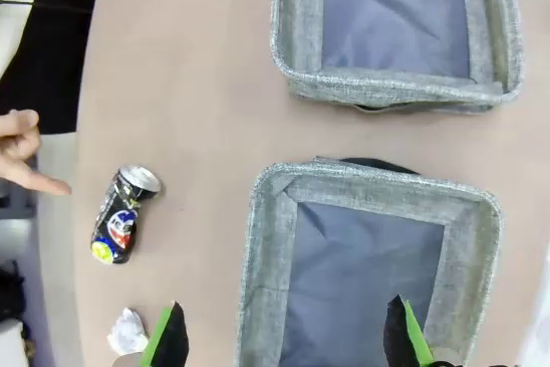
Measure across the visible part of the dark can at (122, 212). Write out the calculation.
Real size ~ 12.4 cm
Opposite edges: (100, 261), (145, 166)
Size in pixels = sqrt((145 - 100)**2 + (261 - 166)**2) = 105 px
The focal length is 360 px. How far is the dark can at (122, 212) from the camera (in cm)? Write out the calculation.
Distance = focal length * real size / size in pixels = 360 * 12.4 / 105 = 42.5 cm
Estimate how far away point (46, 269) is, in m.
1.692
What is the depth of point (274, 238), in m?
0.374
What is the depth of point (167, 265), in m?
0.432
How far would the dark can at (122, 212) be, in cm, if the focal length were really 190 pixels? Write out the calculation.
Distance = focal length * real size / size in pixels = 190 * 12.4 / 105 = 22.4 cm
